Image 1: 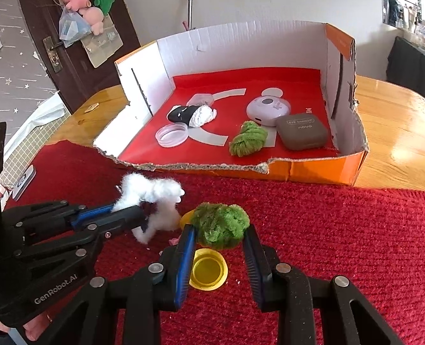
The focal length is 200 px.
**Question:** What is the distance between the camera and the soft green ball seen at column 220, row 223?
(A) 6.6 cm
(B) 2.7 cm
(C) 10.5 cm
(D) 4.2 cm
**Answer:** C

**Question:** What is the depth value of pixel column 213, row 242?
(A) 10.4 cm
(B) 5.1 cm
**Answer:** A

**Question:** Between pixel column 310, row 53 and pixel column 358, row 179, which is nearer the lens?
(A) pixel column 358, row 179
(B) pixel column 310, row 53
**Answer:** A

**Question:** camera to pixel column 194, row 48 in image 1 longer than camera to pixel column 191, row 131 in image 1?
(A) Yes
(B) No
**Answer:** A

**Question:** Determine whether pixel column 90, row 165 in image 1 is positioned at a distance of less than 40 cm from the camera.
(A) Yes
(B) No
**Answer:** A

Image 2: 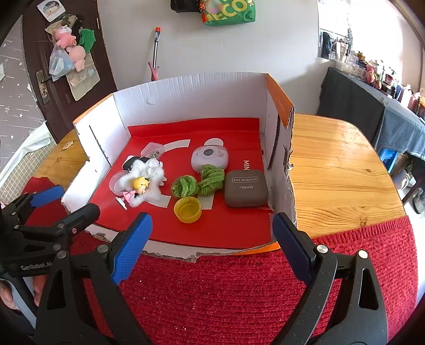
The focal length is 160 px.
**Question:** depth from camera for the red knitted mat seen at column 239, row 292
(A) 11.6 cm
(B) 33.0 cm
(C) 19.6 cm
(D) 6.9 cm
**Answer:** A

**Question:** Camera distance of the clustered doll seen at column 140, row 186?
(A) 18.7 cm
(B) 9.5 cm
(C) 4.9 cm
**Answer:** A

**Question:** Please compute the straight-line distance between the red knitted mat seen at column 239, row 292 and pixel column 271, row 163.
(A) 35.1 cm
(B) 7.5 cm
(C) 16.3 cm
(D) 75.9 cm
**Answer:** C

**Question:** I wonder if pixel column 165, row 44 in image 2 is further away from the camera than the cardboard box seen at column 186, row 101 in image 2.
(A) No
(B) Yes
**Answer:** B

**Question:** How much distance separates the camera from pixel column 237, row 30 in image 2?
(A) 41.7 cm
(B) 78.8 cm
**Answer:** B

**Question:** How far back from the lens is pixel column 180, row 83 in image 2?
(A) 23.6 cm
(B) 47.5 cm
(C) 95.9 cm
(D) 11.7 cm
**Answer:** A

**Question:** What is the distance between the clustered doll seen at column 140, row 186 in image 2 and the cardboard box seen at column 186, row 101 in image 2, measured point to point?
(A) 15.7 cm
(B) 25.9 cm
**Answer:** A

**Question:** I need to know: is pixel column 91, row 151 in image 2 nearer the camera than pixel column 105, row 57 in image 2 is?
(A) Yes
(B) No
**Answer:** A

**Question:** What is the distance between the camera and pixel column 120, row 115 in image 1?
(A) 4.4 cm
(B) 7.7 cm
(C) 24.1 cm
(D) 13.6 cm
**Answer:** C

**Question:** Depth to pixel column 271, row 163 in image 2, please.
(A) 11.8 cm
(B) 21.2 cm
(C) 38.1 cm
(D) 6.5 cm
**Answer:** B

